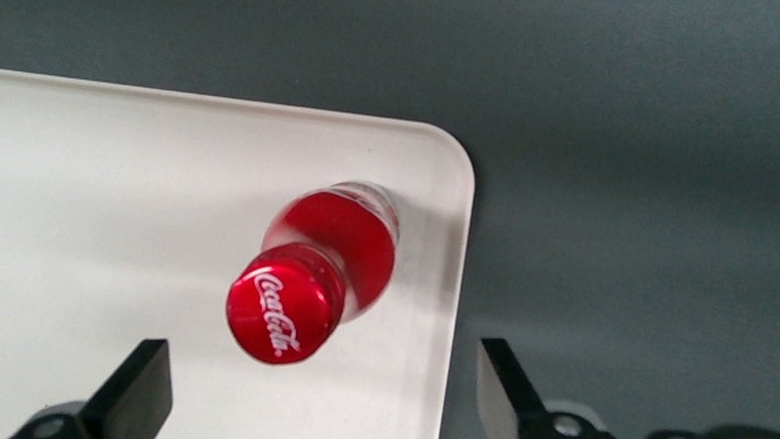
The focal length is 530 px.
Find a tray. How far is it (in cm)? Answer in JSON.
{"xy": [88, 218], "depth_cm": 32.8}
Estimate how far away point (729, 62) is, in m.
0.302
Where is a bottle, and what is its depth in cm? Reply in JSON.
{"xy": [322, 266], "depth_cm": 16.4}
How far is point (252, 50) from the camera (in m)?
0.322
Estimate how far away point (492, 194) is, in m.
0.311
